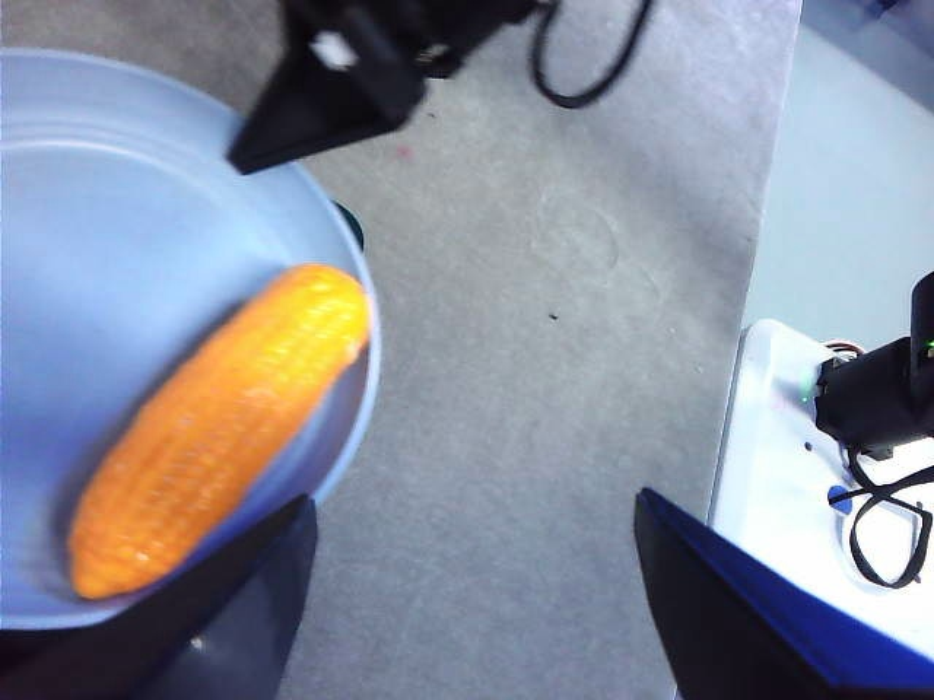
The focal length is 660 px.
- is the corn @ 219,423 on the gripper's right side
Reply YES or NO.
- NO
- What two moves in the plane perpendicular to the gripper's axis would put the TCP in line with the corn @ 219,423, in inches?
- left by 3.6 in, then down by 1.4 in
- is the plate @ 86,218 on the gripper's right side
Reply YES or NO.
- NO
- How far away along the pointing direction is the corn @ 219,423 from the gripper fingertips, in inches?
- 4.2 in
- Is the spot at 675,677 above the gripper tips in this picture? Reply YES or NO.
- NO
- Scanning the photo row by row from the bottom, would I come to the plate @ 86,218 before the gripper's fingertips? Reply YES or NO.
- NO
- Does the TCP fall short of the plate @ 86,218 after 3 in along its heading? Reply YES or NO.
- YES
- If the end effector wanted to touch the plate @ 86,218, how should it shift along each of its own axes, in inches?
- left by 6.3 in, then up by 1.1 in, then forward by 6.6 in
